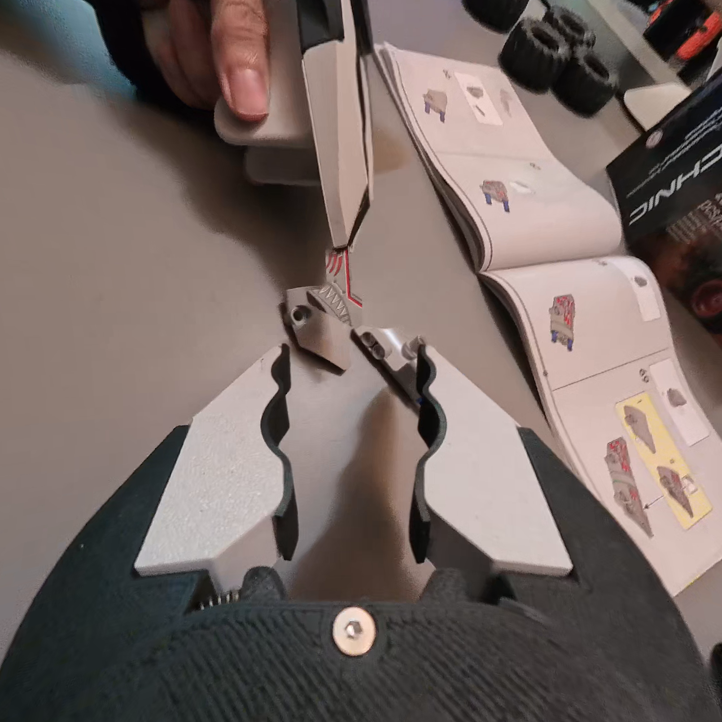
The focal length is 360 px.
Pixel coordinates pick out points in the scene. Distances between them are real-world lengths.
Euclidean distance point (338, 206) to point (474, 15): 14 inches.
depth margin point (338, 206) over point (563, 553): 3 inches.
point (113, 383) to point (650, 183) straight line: 15 inches.
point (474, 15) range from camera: 14 inches.
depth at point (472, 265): 9 inches.
